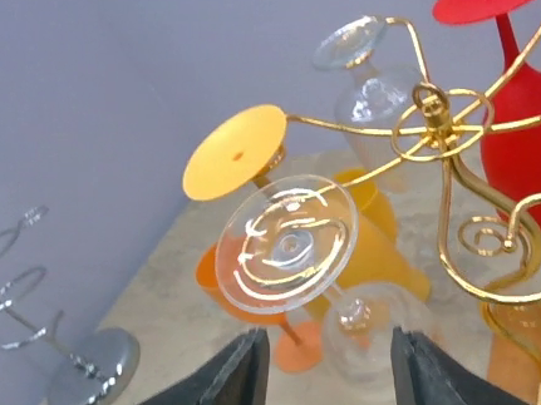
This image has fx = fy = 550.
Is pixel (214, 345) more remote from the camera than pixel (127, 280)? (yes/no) no
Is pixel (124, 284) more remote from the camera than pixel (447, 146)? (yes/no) yes
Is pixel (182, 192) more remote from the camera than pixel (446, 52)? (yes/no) yes
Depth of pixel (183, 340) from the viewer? 76.2 cm
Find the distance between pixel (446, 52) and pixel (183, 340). 53.5 cm
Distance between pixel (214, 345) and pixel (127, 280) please 32.6 cm
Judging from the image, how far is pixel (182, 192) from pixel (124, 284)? 21.2 cm
